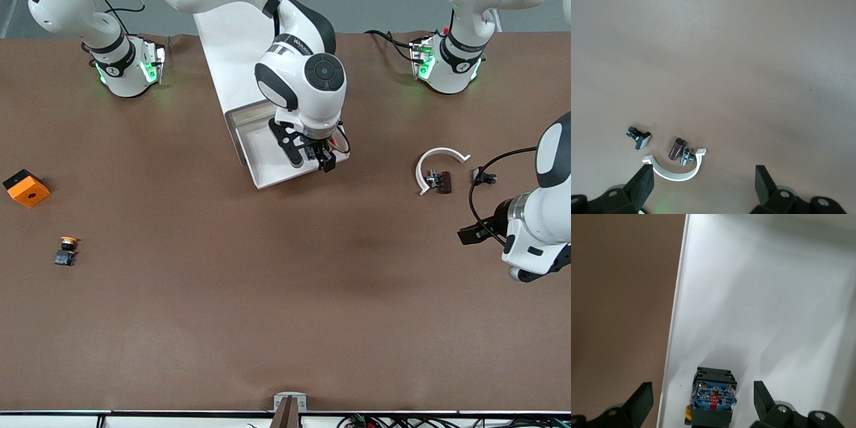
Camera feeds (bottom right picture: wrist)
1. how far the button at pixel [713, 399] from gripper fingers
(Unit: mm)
28 mm
